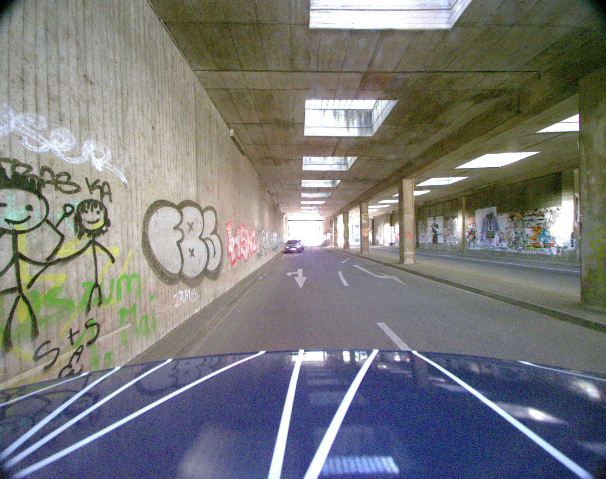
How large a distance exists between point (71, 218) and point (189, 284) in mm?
2382

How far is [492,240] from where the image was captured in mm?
15312

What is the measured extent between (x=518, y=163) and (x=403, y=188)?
18.2ft

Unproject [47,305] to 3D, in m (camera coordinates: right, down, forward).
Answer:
(-2.16, 0.55, 1.83)

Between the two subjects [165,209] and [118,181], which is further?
[165,209]

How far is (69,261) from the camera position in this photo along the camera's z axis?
2011mm

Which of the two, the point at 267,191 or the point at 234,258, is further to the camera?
the point at 267,191

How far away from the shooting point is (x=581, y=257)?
12.7 ft

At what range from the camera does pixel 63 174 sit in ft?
6.54

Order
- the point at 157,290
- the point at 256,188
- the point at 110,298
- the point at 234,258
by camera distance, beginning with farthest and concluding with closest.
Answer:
the point at 256,188 > the point at 234,258 > the point at 157,290 > the point at 110,298

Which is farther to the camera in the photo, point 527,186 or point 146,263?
point 527,186

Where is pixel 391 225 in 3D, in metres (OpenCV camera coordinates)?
(12.80, -1.97, 31.96)

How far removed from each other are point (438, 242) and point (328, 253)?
35.0 ft

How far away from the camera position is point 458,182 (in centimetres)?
1419

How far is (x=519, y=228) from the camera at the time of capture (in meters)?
13.4

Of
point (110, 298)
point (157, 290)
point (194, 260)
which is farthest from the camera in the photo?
point (194, 260)

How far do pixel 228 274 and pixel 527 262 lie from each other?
15305mm

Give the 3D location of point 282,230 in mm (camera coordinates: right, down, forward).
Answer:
(-2587, -1109, 26488)

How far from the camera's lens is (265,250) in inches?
535

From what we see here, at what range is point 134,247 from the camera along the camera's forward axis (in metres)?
2.82

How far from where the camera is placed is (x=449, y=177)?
12495 millimetres

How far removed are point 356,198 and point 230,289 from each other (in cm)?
1462

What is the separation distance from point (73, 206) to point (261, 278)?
753cm
